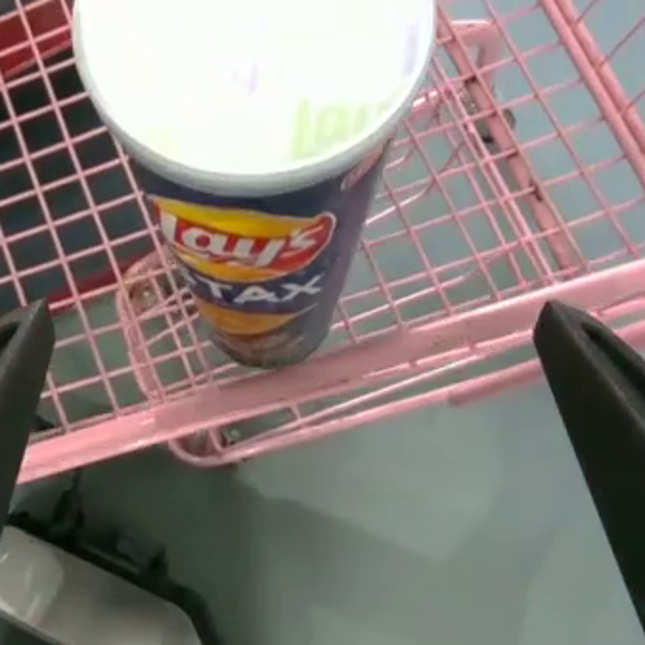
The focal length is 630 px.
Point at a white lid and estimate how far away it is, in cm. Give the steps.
Position in the image: (251, 92)
Opposite edges: (90, 97), (412, 97)
Size in pixels = 412 - 90 = 322 px
Real size: about 6.0 cm
Distance from the camera = focal length * real size / size in pixels = 630 * 6.0 / 322 = 11.7 cm
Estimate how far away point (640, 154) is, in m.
0.338
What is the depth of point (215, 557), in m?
0.837
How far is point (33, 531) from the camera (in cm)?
72.8
